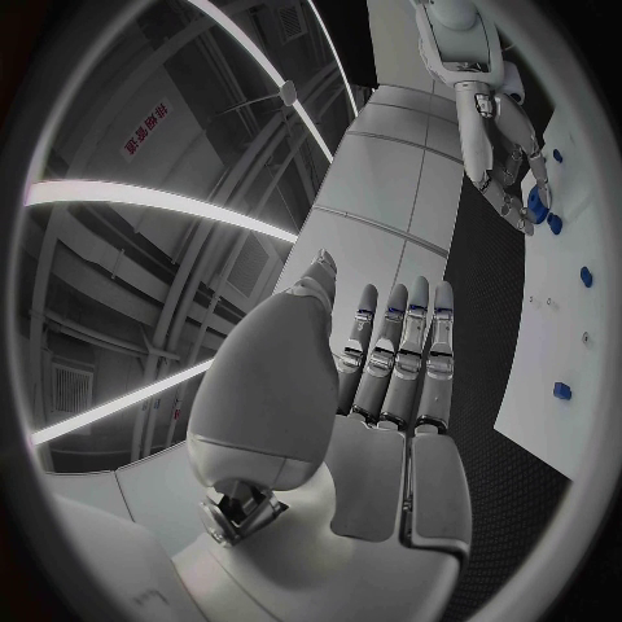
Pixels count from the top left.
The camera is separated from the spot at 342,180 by 148 centimetres.
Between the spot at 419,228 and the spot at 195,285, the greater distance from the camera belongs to the spot at 195,285.
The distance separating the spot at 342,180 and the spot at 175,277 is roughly 198 centimetres.
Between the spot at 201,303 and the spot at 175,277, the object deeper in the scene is the spot at 201,303.
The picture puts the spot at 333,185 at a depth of 151 centimetres.
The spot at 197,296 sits 229 centimetres from the camera.
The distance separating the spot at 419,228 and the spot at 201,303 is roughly 283 centimetres.
